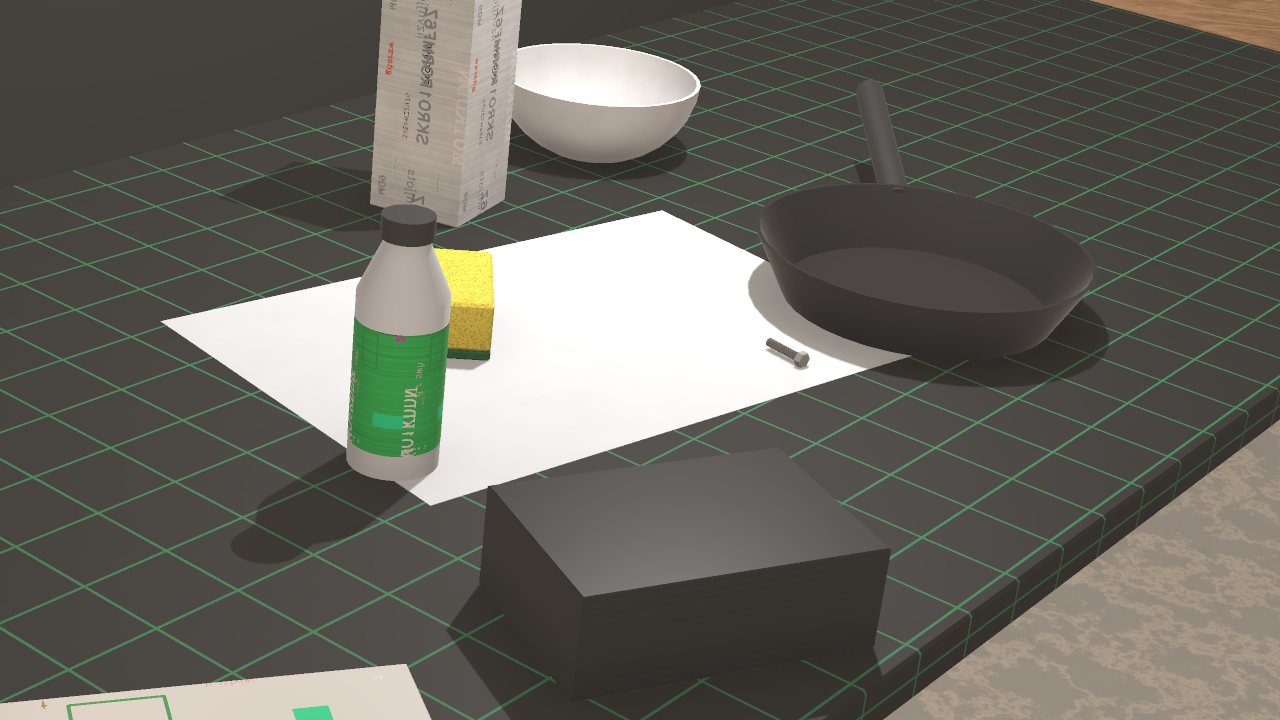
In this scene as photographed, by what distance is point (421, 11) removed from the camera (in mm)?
1525

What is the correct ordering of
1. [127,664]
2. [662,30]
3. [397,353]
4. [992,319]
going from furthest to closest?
[662,30] → [992,319] → [397,353] → [127,664]

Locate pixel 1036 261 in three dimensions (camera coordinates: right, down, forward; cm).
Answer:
(28.8, -7.1, 157.7)

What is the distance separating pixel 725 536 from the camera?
1075 mm

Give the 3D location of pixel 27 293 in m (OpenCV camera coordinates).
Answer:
(-0.392, -0.043, 1.390)

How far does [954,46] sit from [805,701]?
4.060 ft

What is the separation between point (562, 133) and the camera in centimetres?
169.1

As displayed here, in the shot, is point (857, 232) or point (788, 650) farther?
point (857, 232)

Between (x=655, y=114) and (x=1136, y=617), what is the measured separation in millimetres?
1204

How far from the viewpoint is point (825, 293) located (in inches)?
56.82

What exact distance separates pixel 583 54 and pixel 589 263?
1.094ft

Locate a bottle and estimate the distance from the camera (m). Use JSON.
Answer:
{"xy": [399, 351], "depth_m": 1.180}

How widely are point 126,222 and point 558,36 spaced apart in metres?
0.757

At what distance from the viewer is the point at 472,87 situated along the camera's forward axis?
153.6 cm

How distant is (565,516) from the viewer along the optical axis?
3.530ft

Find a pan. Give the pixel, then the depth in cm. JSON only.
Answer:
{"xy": [920, 260], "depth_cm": 160.4}

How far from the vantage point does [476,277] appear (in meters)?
1.393

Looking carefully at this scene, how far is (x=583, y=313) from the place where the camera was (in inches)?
57.34

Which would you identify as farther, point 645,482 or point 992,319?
point 992,319
